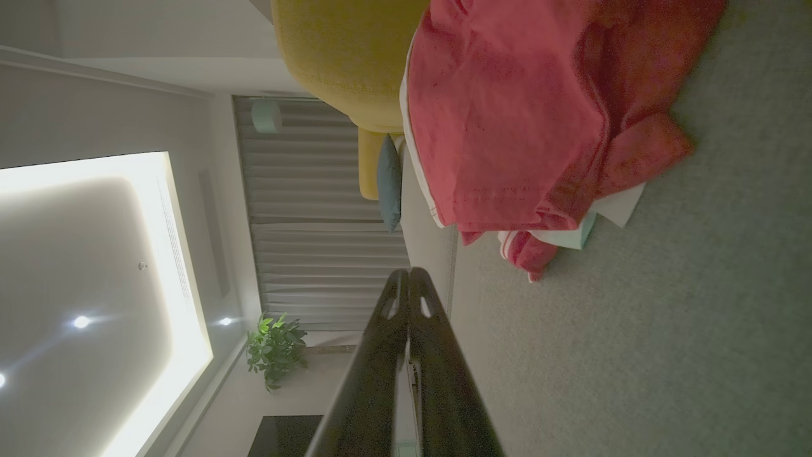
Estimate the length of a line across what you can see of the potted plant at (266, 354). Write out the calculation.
Actual size ~ 73.1 cm
Edges: (248, 370), (299, 328)
Apparent size = sqrt((299 - 248)**2 + (370 - 328)**2) = 66 px
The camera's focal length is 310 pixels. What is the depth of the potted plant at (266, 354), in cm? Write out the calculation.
Distance from the camera = focal length * actual size / apparent size = 310 * 73.1 / 66 = 343.3 cm
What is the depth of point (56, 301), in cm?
176.8
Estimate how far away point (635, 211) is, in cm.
13.9
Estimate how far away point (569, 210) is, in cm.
13.3
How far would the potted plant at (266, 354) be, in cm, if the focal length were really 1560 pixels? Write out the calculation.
Distance from the camera = focal length * actual size / apparent size = 1560 * 73.1 / 66 = 1727.8 cm
